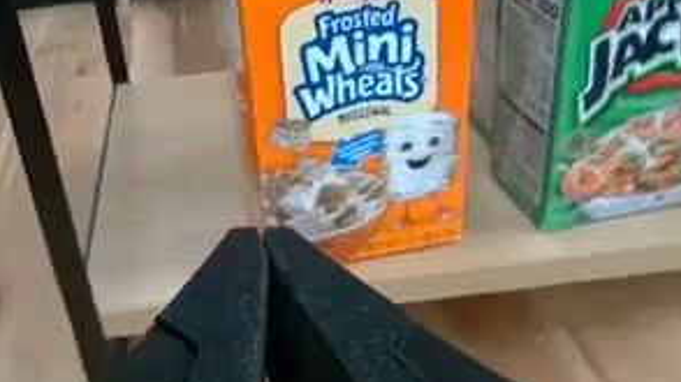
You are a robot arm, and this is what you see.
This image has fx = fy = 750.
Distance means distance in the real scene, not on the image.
* **the point at 422,306 / the point at 313,295 distance:** 248 mm
* **the point at 503,107 camera range:** 299 mm
* **range to the point at 242,202:** 326 mm
* **depth at the point at 327,360:** 72 mm
* **the point at 526,84 observed depth:** 277 mm
* **sensor-to-point at 313,295 distance:** 83 mm
* **distance from camera to the point at 283,195:** 260 mm
